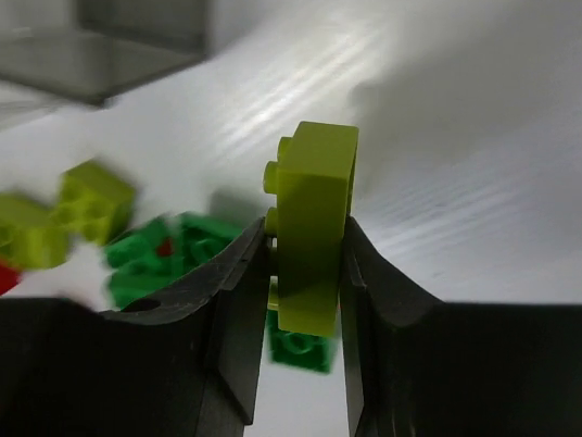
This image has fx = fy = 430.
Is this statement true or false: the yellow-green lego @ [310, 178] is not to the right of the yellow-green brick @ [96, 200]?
False.

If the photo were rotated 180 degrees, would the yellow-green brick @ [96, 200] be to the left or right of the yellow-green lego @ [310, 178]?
Right.

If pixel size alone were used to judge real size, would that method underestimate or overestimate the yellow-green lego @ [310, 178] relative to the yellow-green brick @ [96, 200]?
Overestimate.

